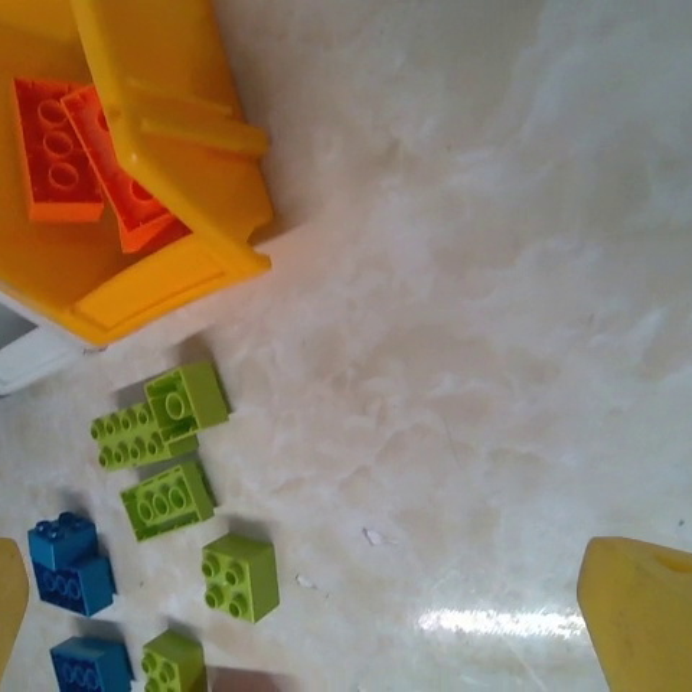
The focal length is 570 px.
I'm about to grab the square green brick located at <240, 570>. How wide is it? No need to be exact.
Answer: About 0.04 m
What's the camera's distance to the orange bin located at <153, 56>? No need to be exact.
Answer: About 0.20 m
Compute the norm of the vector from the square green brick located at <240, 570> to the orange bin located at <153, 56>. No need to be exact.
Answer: About 0.22 m
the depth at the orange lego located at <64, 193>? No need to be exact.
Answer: About 0.26 m
